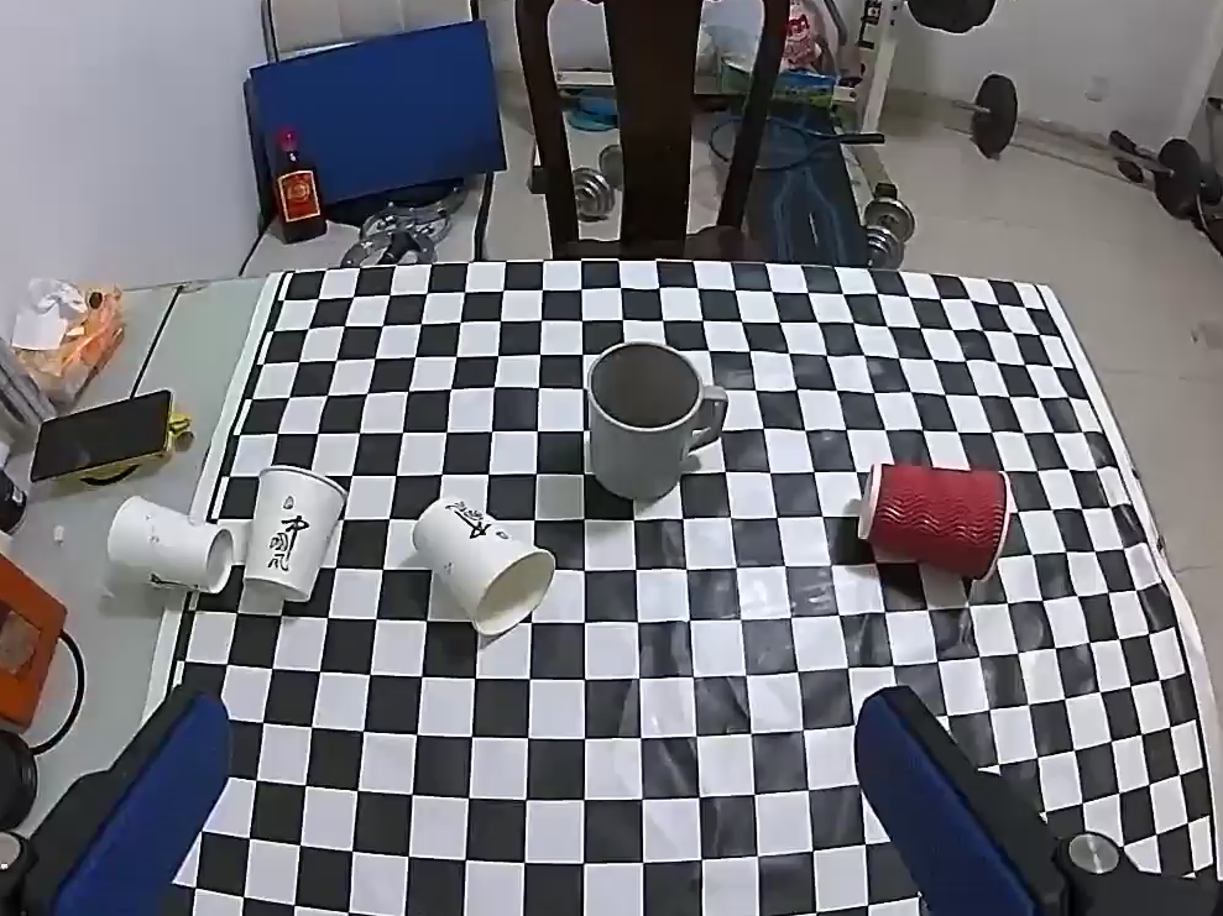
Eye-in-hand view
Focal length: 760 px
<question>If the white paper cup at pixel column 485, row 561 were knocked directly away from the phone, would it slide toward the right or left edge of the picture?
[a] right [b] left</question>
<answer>a</answer>
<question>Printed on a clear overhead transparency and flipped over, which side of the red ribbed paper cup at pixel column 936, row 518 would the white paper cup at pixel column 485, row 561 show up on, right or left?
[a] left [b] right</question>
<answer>b</answer>
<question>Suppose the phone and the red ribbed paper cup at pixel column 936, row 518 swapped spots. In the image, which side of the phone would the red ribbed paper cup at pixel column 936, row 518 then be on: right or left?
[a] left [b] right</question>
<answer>a</answer>
